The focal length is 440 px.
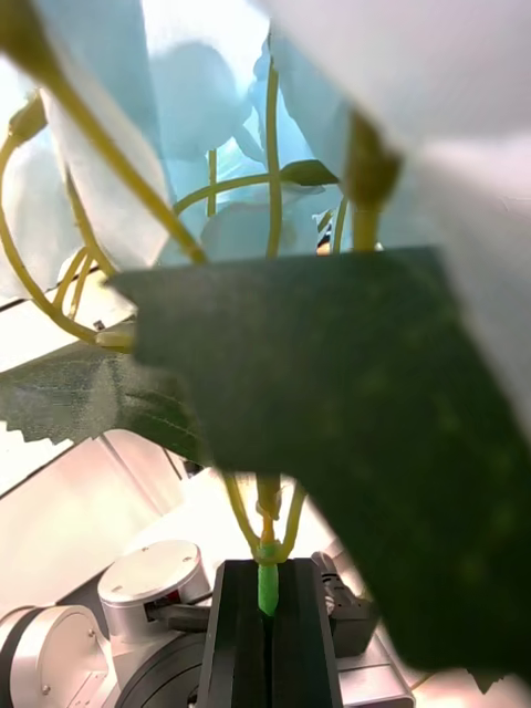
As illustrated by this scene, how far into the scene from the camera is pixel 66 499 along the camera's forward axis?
226.4 centimetres

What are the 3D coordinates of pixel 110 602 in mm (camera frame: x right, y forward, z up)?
(-86, 248, -142)

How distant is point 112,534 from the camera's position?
7.815 ft

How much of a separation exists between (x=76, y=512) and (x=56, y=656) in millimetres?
2255

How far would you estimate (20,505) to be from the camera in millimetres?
2194

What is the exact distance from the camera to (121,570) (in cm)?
27.9

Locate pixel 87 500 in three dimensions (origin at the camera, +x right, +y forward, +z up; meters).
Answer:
(-0.915, 2.302, -0.773)

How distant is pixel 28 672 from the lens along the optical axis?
0.28 m

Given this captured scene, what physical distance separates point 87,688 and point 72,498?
223.4cm

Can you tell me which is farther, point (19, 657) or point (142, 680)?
point (19, 657)

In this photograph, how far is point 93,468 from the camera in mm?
2277

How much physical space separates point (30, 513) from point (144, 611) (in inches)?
93.14

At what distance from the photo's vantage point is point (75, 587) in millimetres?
2375

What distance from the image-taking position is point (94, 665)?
0.30 m

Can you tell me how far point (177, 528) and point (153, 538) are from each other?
0.06m

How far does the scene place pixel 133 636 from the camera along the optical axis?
0.24 m

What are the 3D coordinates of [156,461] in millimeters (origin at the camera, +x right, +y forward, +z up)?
(-565, 2377, -582)

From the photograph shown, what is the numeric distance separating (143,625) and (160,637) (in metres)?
0.01

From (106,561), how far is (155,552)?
2.46 m
